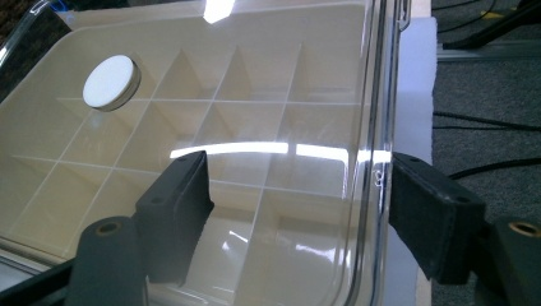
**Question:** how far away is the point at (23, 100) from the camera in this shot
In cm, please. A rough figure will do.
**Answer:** roughly 24 cm

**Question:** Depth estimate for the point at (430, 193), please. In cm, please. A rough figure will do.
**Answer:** roughly 7 cm

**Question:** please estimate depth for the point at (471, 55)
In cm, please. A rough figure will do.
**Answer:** roughly 95 cm

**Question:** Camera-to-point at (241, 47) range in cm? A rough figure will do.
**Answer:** roughly 24 cm

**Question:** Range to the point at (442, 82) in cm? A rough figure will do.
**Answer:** roughly 95 cm

